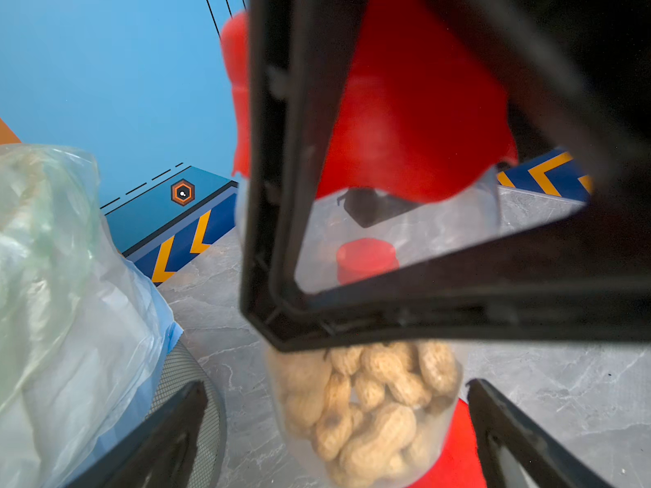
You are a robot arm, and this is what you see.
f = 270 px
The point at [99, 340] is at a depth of sixteen centimetres.
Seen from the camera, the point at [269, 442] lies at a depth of thirty-one centimetres.
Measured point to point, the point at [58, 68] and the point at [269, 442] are fifty-one centimetres apart.
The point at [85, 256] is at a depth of fourteen centimetres.
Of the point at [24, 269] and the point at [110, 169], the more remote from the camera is the point at [110, 169].
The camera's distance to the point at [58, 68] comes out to thirty-seven centimetres.
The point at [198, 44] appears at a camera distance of forty-eight centimetres.
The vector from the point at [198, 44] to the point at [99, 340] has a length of fifty centimetres.
